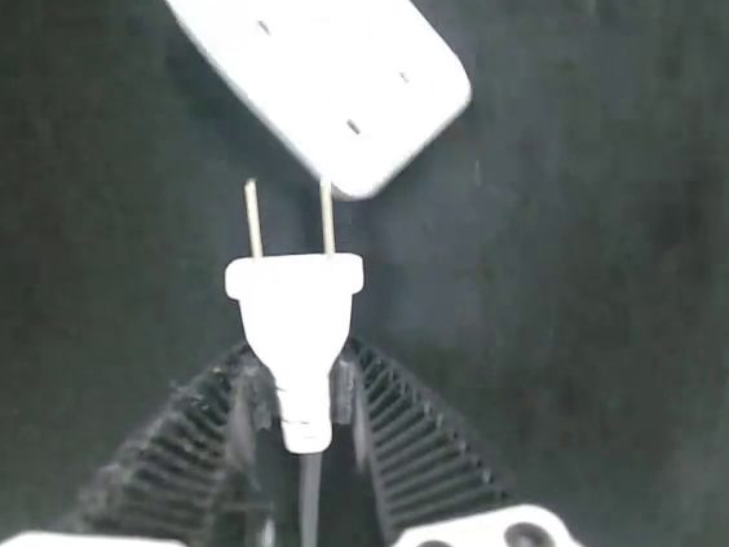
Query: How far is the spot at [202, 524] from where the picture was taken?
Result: 8.0 centimeters
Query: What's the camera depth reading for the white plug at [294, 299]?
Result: 10.9 centimeters
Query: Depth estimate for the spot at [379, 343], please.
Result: 13.0 centimeters
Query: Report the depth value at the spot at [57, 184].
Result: 11.3 centimeters
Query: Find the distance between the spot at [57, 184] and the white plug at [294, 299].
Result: 5.2 centimeters
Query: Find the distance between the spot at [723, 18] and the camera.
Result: 12.4 centimeters
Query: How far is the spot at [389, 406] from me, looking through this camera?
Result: 10.5 centimeters
